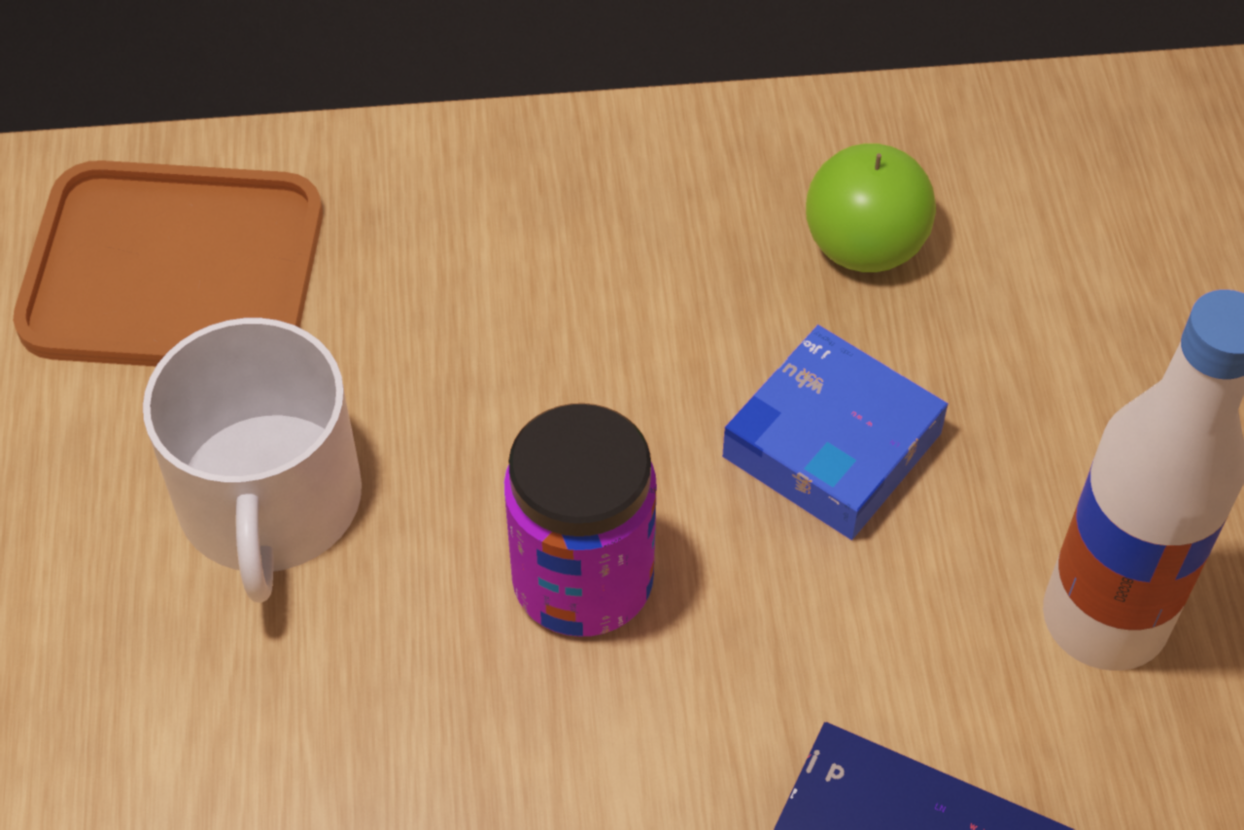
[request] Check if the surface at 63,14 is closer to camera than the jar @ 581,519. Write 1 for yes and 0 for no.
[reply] 0
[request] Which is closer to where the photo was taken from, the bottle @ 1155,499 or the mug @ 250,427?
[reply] Pretty sure it's the bottle.
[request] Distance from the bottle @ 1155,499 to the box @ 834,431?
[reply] Roughly 8 inches in a straight line.
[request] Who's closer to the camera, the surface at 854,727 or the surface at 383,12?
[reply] The surface at 854,727 is closer.
